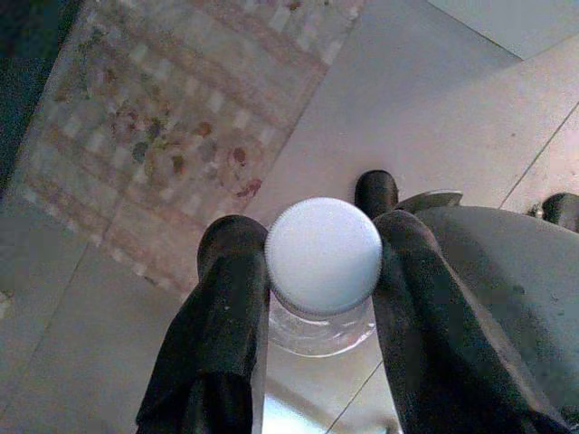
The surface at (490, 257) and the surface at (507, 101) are 535 mm apart.
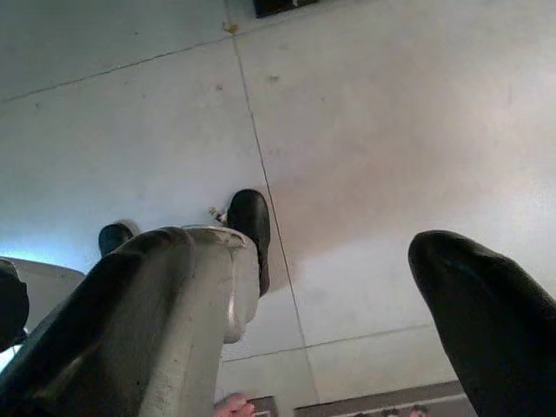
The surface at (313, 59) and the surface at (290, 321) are 490 mm apart.
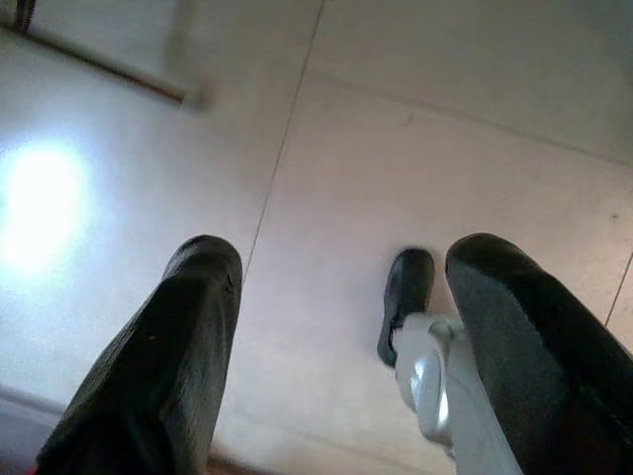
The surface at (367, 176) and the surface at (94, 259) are 490 mm apart.
